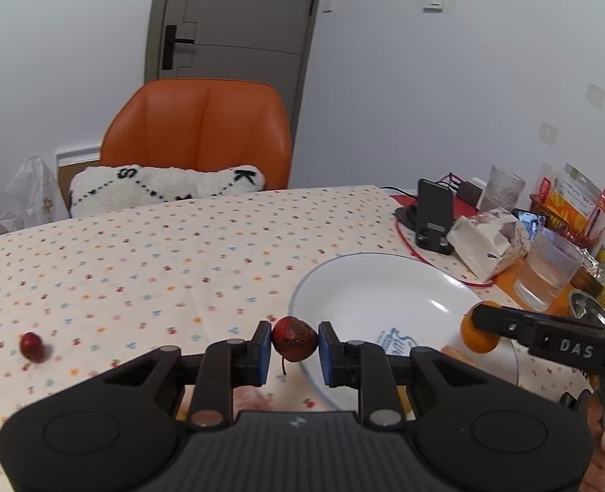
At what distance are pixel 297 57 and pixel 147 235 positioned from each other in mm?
1583

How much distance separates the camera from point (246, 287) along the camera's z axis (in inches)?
11.50

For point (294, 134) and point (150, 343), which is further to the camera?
point (294, 134)

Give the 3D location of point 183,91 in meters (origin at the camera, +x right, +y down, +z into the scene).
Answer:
(-0.296, -0.392, 0.658)

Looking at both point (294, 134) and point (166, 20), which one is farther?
point (294, 134)

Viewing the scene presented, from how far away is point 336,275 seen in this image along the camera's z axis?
28.0cm

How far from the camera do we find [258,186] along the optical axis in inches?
25.23

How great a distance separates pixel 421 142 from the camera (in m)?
1.02

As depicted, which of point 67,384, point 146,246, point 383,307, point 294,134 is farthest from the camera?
point 294,134

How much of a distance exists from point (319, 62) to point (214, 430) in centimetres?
174.4

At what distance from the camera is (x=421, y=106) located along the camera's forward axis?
0.98 metres

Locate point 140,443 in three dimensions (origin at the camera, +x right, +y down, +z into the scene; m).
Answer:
(-0.032, 0.039, 0.044)

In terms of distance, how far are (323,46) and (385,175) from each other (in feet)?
2.75

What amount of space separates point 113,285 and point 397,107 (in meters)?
1.16

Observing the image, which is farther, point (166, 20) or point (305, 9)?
point (305, 9)

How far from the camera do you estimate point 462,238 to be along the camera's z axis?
1.268 feet

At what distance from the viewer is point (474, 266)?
0.38 m

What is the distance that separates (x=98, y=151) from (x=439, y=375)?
5.536 feet

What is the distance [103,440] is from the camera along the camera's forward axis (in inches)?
1.63

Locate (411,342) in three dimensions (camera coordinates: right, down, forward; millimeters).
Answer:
(100, 87, 256)

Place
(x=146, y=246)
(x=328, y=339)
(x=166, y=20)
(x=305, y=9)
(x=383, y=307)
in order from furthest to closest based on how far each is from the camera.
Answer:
1. (x=305, y=9)
2. (x=166, y=20)
3. (x=146, y=246)
4. (x=383, y=307)
5. (x=328, y=339)

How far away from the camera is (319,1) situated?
4.321 ft

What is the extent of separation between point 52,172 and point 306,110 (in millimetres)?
1428
